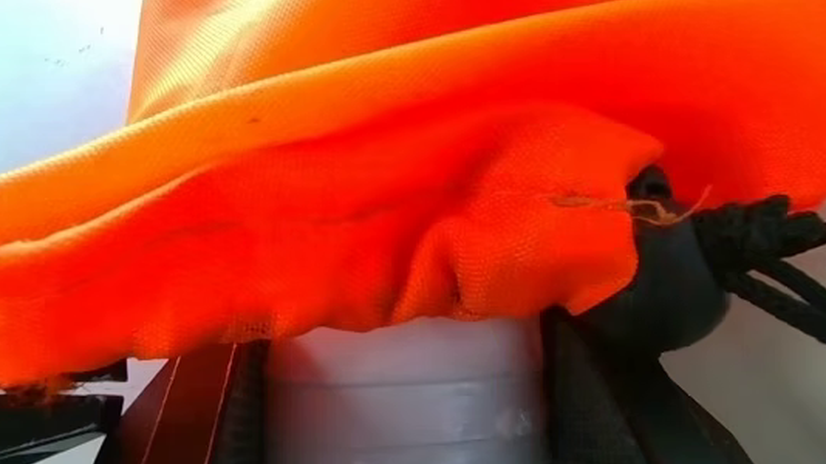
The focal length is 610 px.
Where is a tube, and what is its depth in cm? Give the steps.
Pixel: (402, 402)
Opposite edges: (268, 406), (544, 402)
Apparent size = sqrt((544 - 268)**2 + (406 - 402)**2) = 276 px
Real size ~ 3.5 cm
Depth = focal length * real size / apparent size = 610 * 3.5 / 276 = 7.7 cm
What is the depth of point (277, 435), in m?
0.08
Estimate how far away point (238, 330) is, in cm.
6.5
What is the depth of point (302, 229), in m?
0.06
